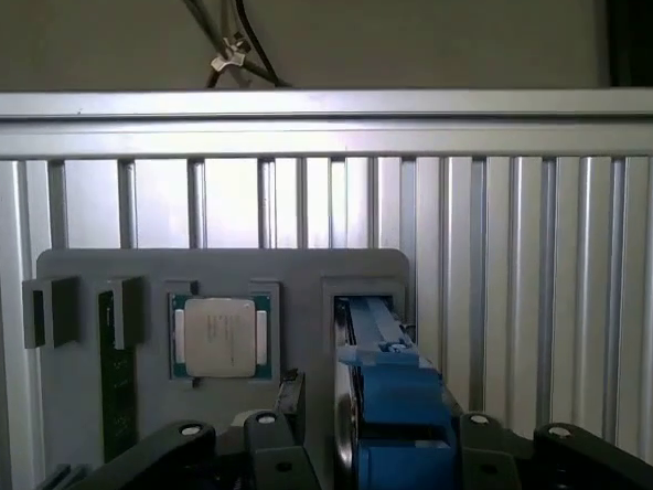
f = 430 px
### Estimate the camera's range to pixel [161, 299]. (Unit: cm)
23.6 centimeters

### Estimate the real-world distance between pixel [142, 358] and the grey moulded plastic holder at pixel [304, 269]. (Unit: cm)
10.4 centimeters

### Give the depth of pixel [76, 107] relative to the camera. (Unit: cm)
24.2 centimeters

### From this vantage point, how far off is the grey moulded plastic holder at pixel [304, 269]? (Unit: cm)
23.8 centimeters

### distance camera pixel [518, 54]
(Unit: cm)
102.4 centimeters

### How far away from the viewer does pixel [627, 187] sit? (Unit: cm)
24.6 centimeters

